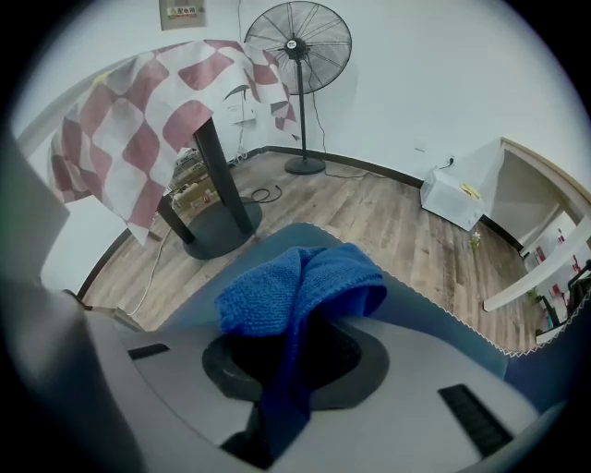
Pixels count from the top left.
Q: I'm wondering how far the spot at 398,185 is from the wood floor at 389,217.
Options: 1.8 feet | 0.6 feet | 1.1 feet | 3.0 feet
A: 1.8 feet
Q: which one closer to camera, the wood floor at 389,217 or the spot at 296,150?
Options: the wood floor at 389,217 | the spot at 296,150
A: the wood floor at 389,217
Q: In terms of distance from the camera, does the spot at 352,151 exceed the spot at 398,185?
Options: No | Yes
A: Yes
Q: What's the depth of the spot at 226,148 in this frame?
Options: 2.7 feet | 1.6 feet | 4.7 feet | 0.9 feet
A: 4.7 feet
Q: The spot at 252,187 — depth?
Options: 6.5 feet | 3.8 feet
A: 3.8 feet
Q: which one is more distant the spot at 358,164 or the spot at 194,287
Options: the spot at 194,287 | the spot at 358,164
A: the spot at 358,164
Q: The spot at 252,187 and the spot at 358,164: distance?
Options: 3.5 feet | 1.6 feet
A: 3.5 feet
